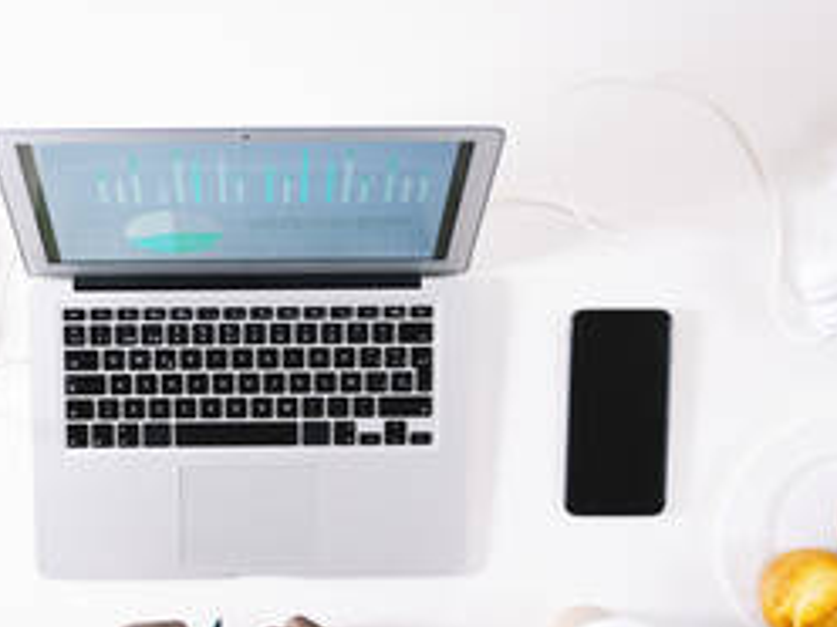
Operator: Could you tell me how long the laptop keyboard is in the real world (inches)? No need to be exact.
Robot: 11
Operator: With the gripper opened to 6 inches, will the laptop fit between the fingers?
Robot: No
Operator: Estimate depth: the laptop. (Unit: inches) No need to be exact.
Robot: 38
